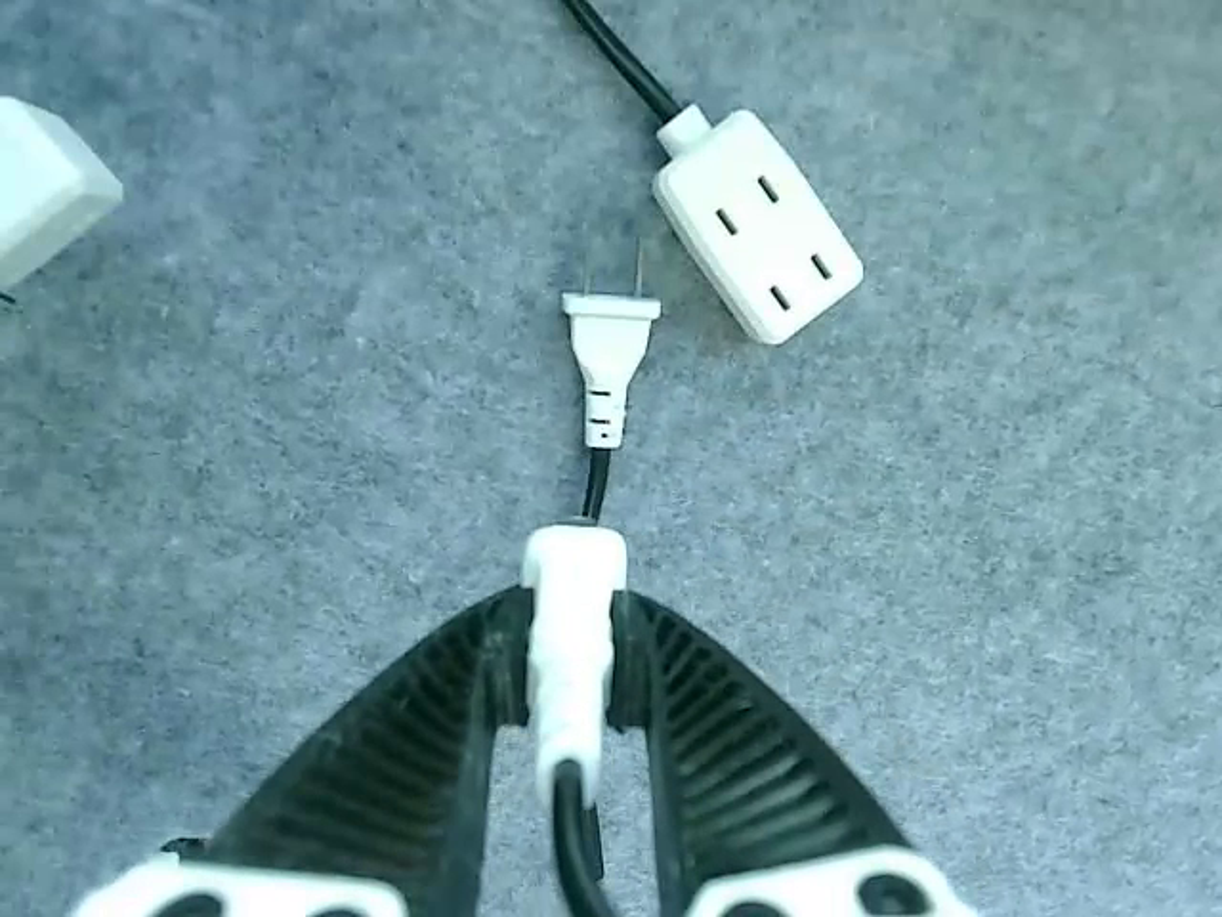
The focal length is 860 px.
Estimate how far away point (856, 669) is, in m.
0.256
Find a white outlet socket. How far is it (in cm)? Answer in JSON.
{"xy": [758, 228], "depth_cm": 20.2}
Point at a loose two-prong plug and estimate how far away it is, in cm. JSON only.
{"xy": [611, 344], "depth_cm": 21.4}
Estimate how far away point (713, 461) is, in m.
0.235
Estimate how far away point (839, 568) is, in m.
0.248
